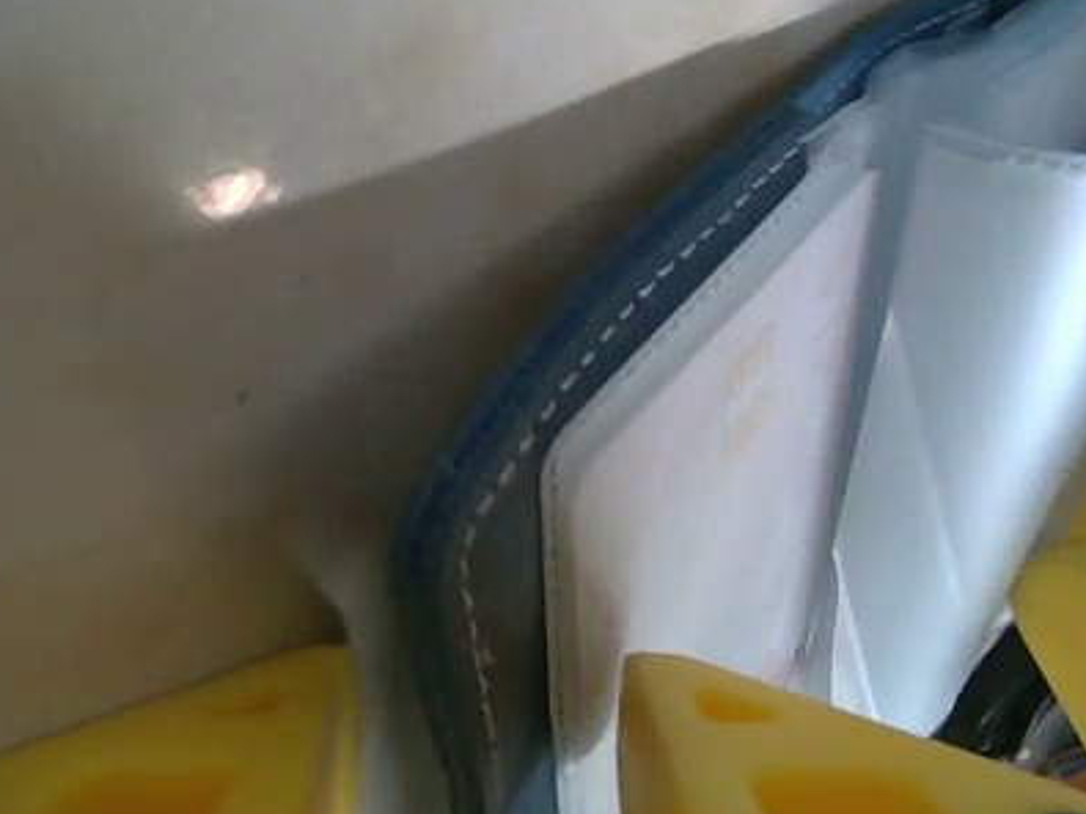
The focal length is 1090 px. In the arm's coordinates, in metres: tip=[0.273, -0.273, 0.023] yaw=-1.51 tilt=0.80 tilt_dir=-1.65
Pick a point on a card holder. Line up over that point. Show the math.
Card holder: at (526, 463)
Going straight down, the gripper lands at: (488, 701)
Error right in the image ≈ 0.004 m
Error up in the image ≈ 0.025 m
Image right, in the arm's axes = (cos(yaw), sin(yaw)) = (cos(-1.51), sin(-1.51)) = (0.061, -0.998)
Image up, in the arm's axes = (-sin(yaw), cos(yaw)) = (0.998, 0.061)
Move = error right × image right + error up × image up = 0.004 × (0.061, -0.998) + 0.025 × (0.998, 0.061) = (0.025, -0.002) m
Goal = tip + move = (0.273, -0.273) + (0.025, -0.002) = (0.298, -0.275) m
Distance to move = √(0.025² + (-0.002)²) = 0.025 m
Already lined up (within 0.02 m)? 0.025 ≥ 0.02, so no
